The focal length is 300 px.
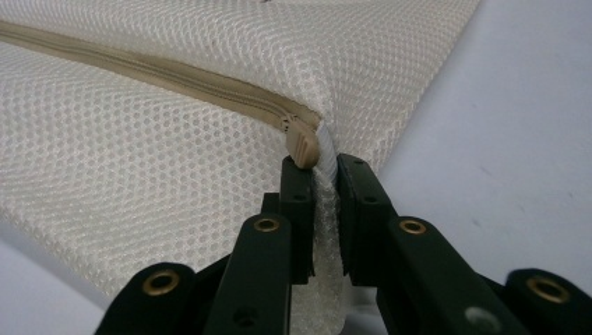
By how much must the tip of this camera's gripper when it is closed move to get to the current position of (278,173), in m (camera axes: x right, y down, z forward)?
(-0.015, -0.004, 0.001)

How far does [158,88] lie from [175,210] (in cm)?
7.4

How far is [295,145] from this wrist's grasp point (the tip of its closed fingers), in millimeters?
21

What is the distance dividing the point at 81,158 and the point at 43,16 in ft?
0.397

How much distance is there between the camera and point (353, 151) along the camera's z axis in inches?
4.73

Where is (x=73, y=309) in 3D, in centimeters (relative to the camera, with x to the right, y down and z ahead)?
(-7.1, 4.5, 9.6)

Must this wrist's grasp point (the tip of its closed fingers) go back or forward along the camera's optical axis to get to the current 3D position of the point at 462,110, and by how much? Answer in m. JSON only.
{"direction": "forward", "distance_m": 0.038}

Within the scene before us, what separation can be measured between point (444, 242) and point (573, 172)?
11.4 centimetres

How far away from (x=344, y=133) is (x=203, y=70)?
7.3 centimetres

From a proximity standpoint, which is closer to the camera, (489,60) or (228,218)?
(228,218)

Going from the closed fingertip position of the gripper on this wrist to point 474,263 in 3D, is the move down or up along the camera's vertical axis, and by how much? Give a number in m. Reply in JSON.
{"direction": "down", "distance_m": 0.029}

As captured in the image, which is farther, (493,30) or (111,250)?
(493,30)

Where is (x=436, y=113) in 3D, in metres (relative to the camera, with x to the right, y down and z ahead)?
(0.069, -0.026, 0.147)

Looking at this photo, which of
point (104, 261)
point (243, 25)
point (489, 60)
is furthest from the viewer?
point (489, 60)

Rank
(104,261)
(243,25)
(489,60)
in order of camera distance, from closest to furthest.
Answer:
(104,261) → (243,25) → (489,60)

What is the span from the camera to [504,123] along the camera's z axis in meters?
0.146

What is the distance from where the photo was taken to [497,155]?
137mm

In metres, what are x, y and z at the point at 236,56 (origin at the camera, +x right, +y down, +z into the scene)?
(-0.025, -0.046, 0.126)

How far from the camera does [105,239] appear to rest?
0.349ft

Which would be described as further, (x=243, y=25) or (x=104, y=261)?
(x=243, y=25)

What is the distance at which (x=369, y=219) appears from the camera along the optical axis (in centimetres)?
7.3

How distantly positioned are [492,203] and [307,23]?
113mm

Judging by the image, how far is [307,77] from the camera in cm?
11.0

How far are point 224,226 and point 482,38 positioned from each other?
18.3cm

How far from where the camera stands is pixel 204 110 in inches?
5.47

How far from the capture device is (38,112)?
14.7cm

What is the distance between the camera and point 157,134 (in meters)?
0.135
